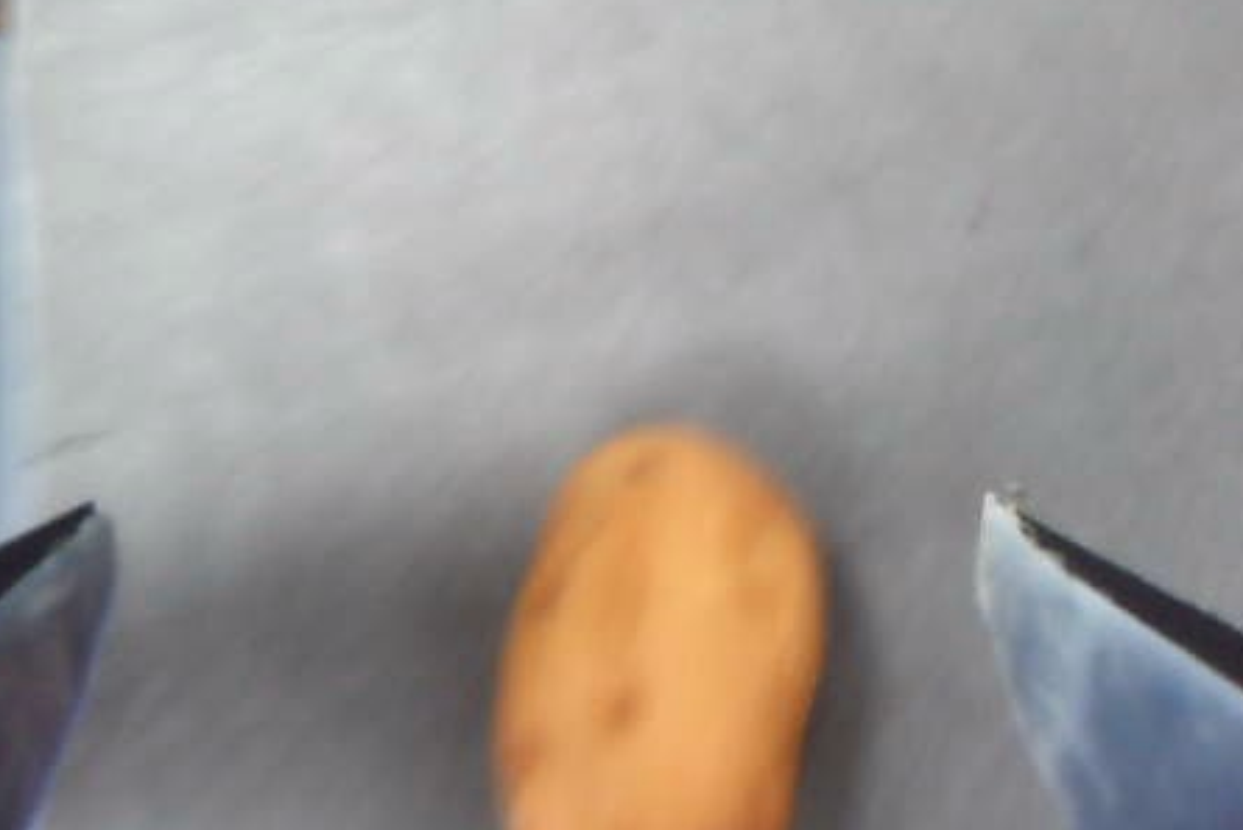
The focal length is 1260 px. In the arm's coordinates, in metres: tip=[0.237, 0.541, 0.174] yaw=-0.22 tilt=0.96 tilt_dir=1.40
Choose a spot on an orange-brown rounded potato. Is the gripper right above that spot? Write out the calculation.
Orange-brown rounded potato: at (668, 624)
Where the gripper would land: (600, 789)
Offset right in the picture ≈ 0.013 m
Offset up in the picture ≈ 0.028 m
Picture right, in the arm's axes = (cos(yaw), sin(yaw)) = (cos(-0.22), sin(-0.22)) = (0.976, -0.218)
Picture up, in the arm's axes = (-sin(yaw), cos(yaw)) = (0.218, 0.976)
Move = offset right · picture right + offset up · picture up = 0.013 · (0.976, -0.218) + 0.028 · (0.218, 0.976) = (0.019, 0.024) m
Target = tip + move = (0.237, 0.541) + (0.019, 0.024) = (0.256, 0.565) m
Distance to move = √(0.019² + 0.024²) = 0.031 m
Lined up (within 0.02 m)? 0.031 ≥ 0.02, so no
